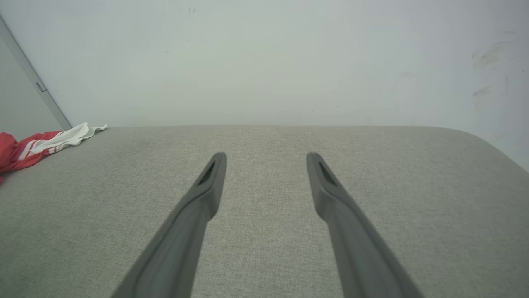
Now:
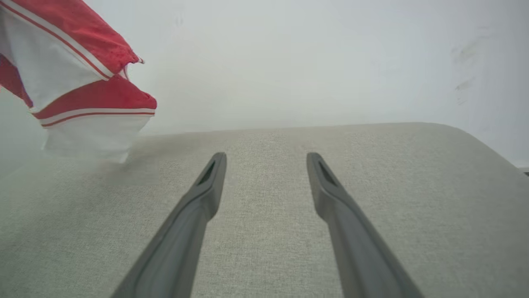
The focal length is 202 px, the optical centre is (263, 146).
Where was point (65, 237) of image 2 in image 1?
[66, 226]
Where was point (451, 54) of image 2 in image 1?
[471, 58]
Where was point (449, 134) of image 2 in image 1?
[467, 141]
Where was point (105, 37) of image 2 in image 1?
moved
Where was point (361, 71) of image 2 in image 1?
[376, 71]
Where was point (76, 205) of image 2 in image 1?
[79, 193]
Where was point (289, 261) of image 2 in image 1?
[301, 265]
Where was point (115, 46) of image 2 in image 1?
moved
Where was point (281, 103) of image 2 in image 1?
[291, 100]
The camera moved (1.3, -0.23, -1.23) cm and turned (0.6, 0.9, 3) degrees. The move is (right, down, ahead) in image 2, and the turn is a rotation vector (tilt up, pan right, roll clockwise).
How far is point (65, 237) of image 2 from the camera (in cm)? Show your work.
Match in image 1: (66, 226)
Lens distortion: too large to triangulate
Estimated depth ≈ 26.6 cm
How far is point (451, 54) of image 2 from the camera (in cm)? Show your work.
Match in image 1: (471, 58)
Lens distortion: too large to triangulate
Estimated depth ≈ 48.5 cm
